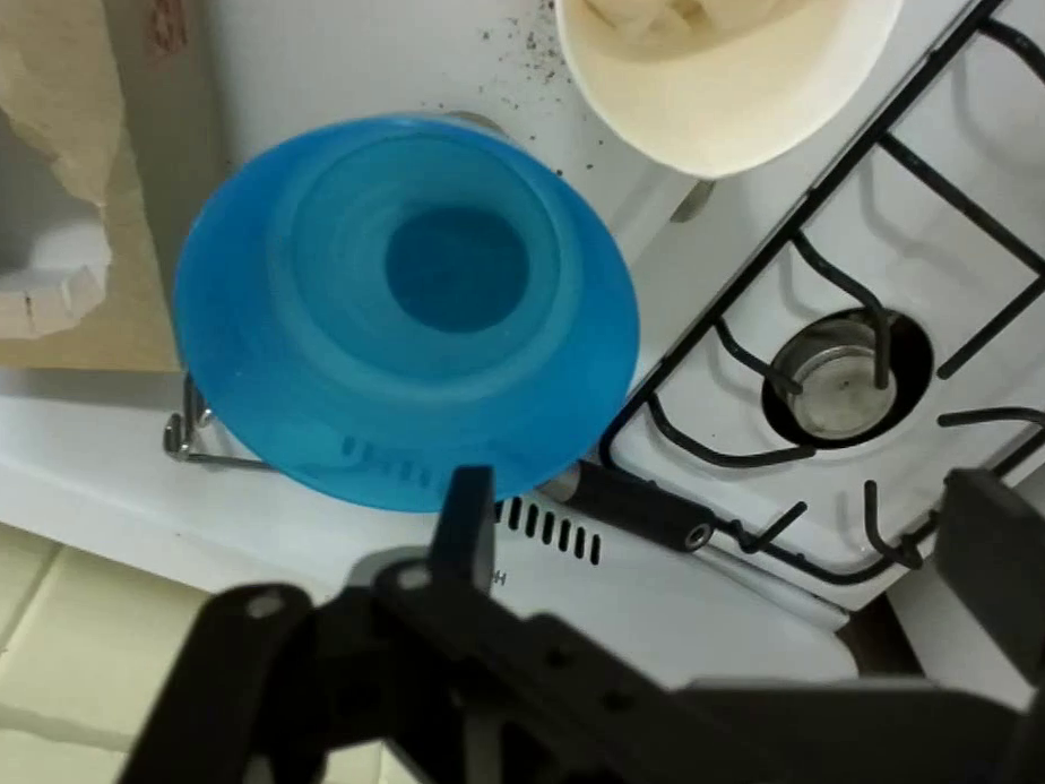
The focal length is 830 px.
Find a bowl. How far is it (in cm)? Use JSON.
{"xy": [407, 329], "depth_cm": 26.4}
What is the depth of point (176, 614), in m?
0.37
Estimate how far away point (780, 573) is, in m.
0.54
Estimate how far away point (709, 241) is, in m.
0.40
